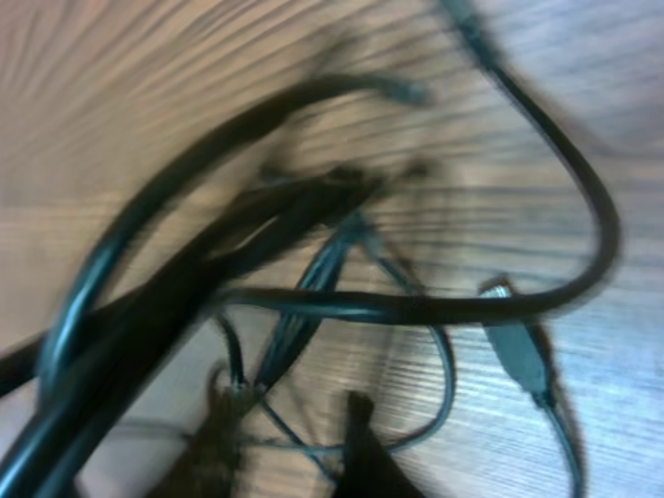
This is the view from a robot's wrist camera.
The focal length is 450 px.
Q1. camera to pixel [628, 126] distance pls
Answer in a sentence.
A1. The distance from the camera to pixel [628, 126] is 0.143 m.

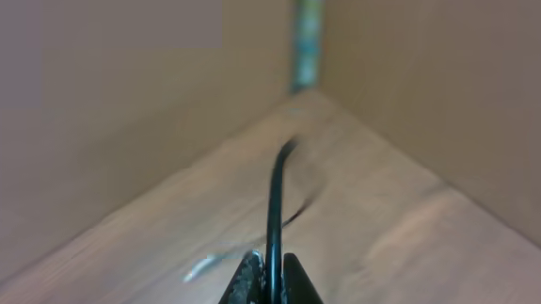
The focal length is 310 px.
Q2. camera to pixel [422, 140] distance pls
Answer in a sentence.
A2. The distance from the camera to pixel [422, 140] is 0.584 m.

